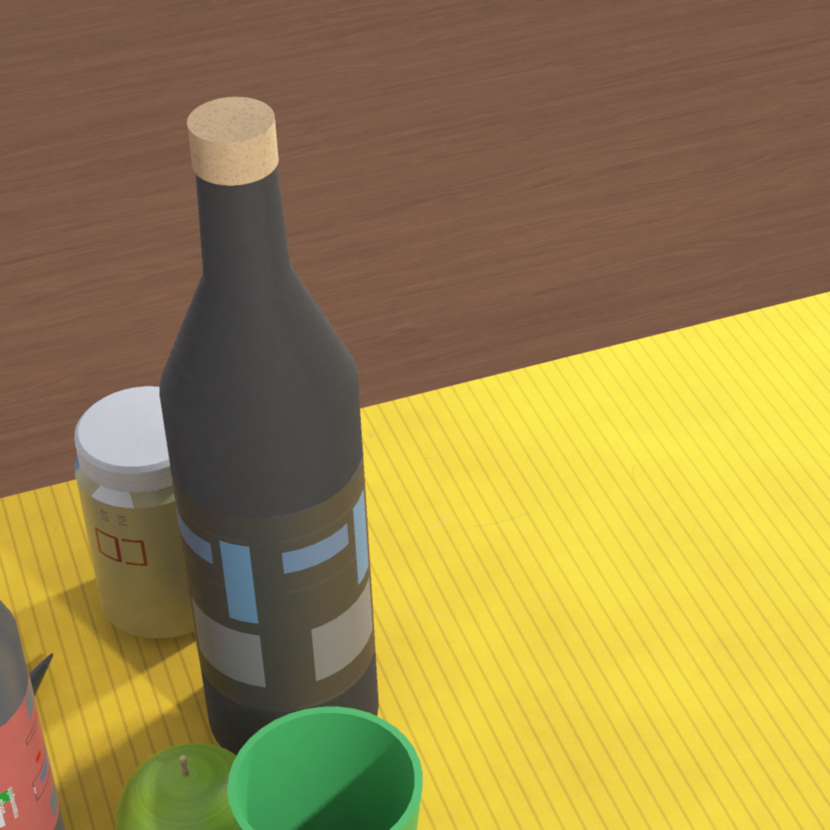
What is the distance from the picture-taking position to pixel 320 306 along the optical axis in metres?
2.151

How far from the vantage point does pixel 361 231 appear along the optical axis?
2263 mm

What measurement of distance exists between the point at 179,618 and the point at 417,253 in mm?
1397

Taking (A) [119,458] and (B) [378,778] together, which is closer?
(B) [378,778]

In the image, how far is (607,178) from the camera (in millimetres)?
2336

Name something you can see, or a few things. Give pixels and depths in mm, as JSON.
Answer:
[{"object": "jar", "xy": [132, 515], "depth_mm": 818}]

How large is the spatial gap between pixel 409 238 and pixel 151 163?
373 mm

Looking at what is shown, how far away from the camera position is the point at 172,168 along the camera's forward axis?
2384 millimetres

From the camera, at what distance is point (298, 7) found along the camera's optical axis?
2.700m

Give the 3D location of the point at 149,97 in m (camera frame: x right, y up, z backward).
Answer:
(-0.353, 0.422, -2.519)

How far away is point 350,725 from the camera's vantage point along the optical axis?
0.715 metres

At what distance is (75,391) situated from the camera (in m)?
2.047

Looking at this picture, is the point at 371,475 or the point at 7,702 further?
the point at 371,475

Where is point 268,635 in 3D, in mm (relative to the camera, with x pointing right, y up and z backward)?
(-59, -88, -757)

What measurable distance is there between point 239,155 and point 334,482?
5.60 inches

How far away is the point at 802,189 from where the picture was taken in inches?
90.70

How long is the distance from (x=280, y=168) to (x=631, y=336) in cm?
54.4

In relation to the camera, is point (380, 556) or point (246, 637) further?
point (380, 556)
